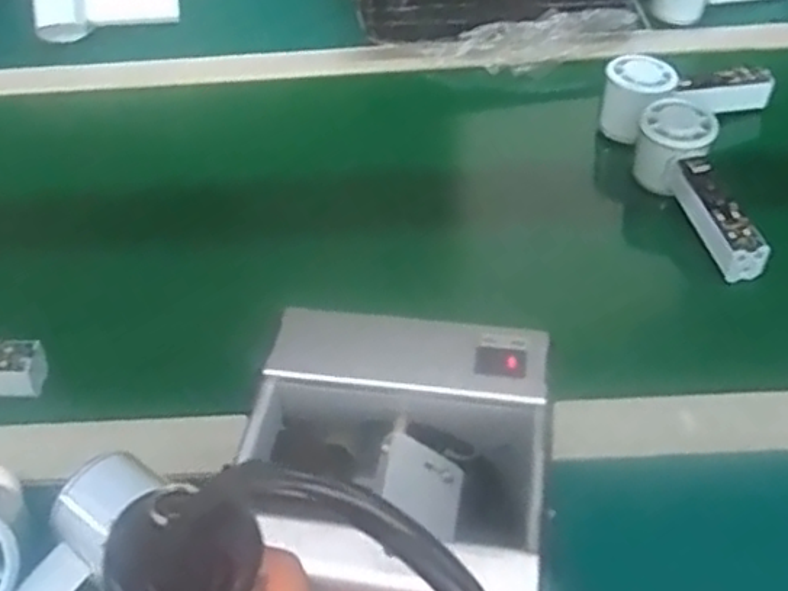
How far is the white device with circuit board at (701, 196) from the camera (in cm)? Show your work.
Endpoints: (656, 100), (732, 284)
Actual span ≈ 14.7 cm
Apparent span = √((732 − 656)² + (284 − 100)²) = 199 px
Focal length ≈ 840 px
Distance from the camera = focal length × actual span / apparent span = 840 × 14.7 / 199 = 62.1 cm
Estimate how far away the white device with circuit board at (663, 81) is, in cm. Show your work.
Endpoints: (604, 83), (768, 102)
Actual span ≈ 14.3 cm
Apparent span = √((768 − 604)² + (102 − 83)²) = 165 px
Distance from the camera = focal length × actual span / apparent span = 840 × 14.3 / 165 = 72.8 cm
